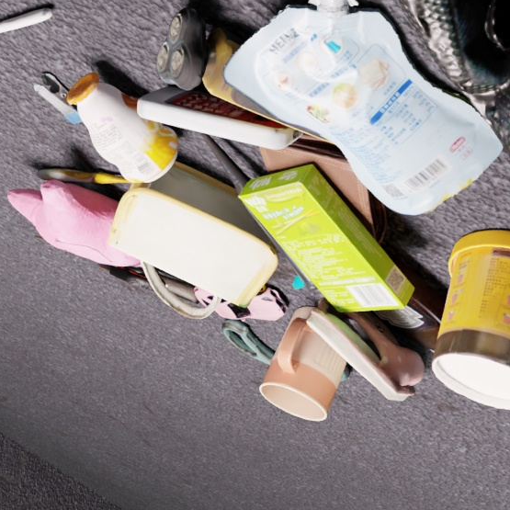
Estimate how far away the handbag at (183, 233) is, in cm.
86.8
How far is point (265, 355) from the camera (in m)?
1.103
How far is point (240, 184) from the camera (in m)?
0.763
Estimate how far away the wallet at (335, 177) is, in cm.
73.5
